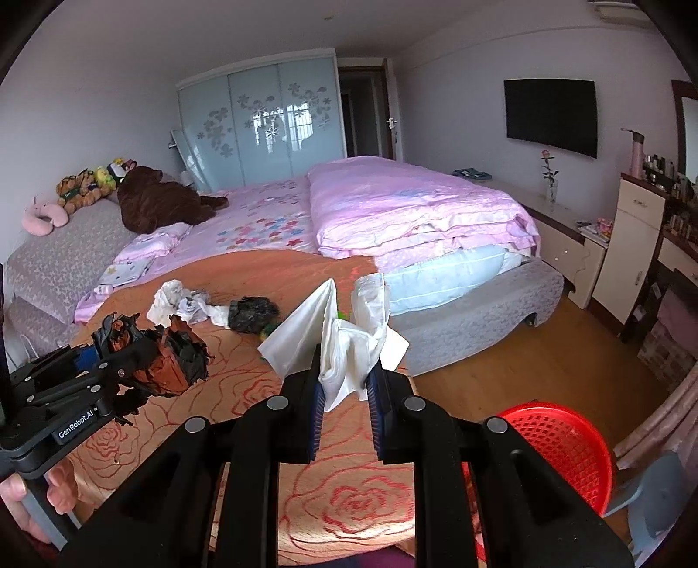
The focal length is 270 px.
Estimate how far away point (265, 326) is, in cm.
31.7
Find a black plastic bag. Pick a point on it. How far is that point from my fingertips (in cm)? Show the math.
Where the fingertips would meet: pixel (348, 362), depth ≈ 12.9 cm
Black plastic bag: pixel (248, 316), depth ≈ 31.1 cm
Ahead = object depth − fingertip depth = 31.1 − 12.9 = 18.2 cm
Right of the fingertips ≈ -12.0 cm
Down from the fingertips ≈ -0.2 cm
Distance = √(ahead² + right² + down²) = √(18.2² + (-12.0)² + (-0.2)²) = 21.8 cm
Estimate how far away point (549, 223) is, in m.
1.240
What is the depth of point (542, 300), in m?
0.923
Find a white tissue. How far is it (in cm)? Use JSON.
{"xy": [350, 348], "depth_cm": 9.6}
